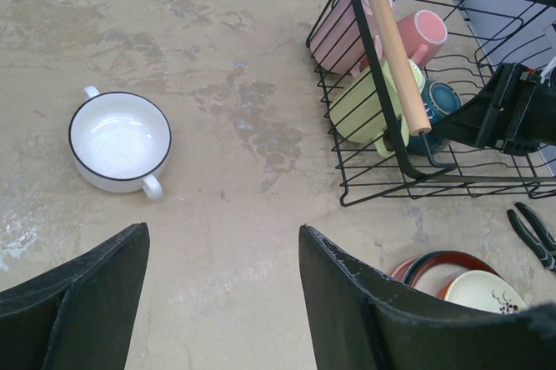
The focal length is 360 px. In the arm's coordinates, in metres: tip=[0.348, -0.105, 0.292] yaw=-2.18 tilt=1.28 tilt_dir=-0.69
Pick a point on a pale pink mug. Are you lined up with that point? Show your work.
Pale pink mug: pixel (335, 44)
Where the gripper would land if it went straight down: (161, 294)
Gap right in the picture ≈ 0.196 m
Gap up in the picture ≈ 0.328 m
Picture right, in the arm's axes = (cos(yaw), sin(yaw)) = (cos(-2.18), sin(-2.18)) = (-0.572, -0.820)
Picture up, in the arm's axes = (-sin(yaw), cos(yaw)) = (0.820, -0.572)
Move = gap right × picture right + gap up × picture up = 0.196 × (-0.572, -0.820) + 0.328 × (0.820, -0.572) = (0.157, -0.348) m
Target = tip + move = (0.348, -0.105) + (0.157, -0.348) = (0.505, -0.453) m
Distance to move = √(0.157² + (-0.348)²) = 0.382 m
Lined up (within 0.02 m)? 0.382 ≥ 0.02, so no
